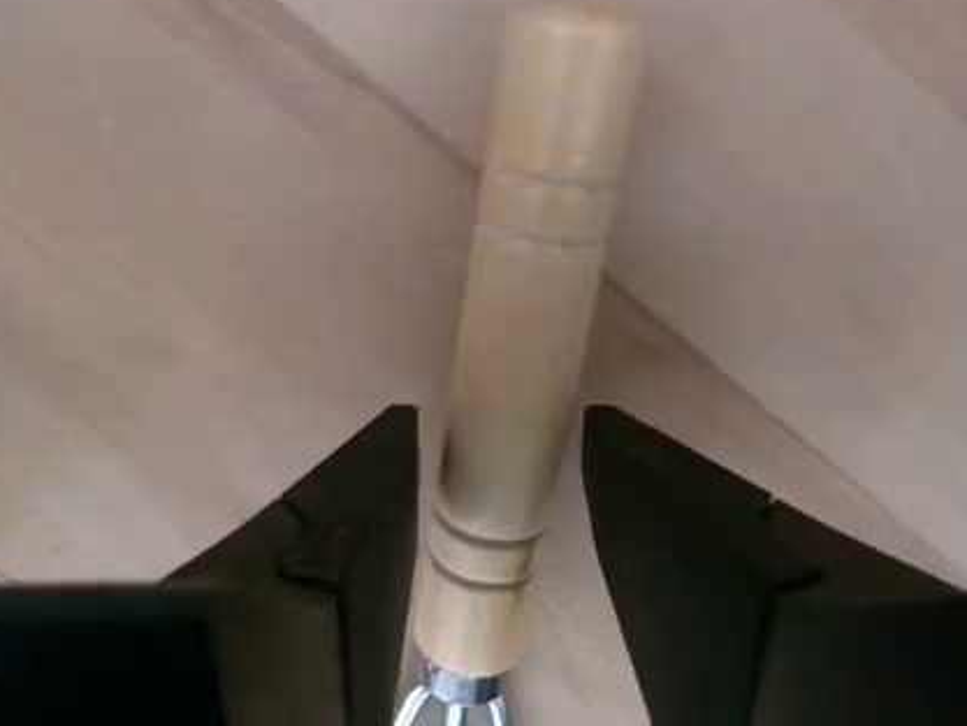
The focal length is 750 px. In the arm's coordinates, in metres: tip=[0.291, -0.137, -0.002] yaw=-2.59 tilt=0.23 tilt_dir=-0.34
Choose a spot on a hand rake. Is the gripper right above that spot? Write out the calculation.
Hand rake: at (529, 332)
Going straight down, the gripper lands at: (506, 446)
Gap right in the picture: about 0.003 m
Gap up in the picture: about 0.019 m
Picture right, in the arm's axes = (cos(yaw), sin(yaw)) = (cos(-2.59), sin(-2.59)) = (-0.852, -0.524)
Picture up, in the arm's axes = (-sin(yaw), cos(yaw)) = (0.524, -0.852)
Move = gap right * picture right + gap up * picture up = 0.003 * (-0.852, -0.524) + 0.019 * (0.524, -0.852) = (0.007, -0.018) m
Target = tip + move = (0.291, -0.137) + (0.007, -0.018) = (0.298, -0.155) m
Distance to move = sqrt(0.007^2 + (-0.018)^2) = 0.019 m
Lined up (within 0.02 m)? 0.019 < 0.02, so yes
